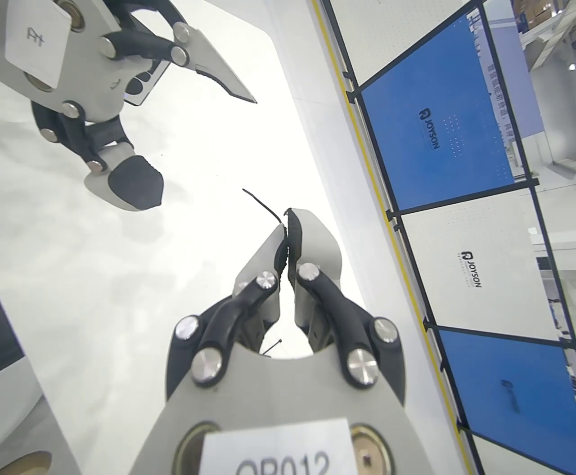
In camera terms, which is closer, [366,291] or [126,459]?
[126,459]

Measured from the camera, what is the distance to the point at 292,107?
569mm

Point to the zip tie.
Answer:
(264, 206)

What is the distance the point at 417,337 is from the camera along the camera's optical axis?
2160 millimetres

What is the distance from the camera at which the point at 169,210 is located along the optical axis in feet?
1.027

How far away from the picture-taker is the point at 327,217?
58.0 cm

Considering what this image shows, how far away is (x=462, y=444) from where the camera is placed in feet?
7.211

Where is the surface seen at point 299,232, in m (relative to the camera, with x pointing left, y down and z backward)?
(-0.005, 0.002, -0.107)

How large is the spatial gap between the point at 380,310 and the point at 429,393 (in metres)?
1.110

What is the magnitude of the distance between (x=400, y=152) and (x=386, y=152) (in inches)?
5.40

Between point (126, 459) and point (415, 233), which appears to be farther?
point (415, 233)

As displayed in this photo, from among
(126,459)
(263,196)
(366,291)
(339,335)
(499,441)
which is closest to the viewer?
(339,335)

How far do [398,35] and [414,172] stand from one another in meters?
1.245

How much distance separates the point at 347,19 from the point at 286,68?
1.120 m

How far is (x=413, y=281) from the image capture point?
2314 mm

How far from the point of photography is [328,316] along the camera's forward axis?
0.070 meters

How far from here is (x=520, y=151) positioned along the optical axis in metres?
1.559

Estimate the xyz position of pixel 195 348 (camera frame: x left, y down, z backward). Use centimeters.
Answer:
(3.1, 3.9, -6.6)
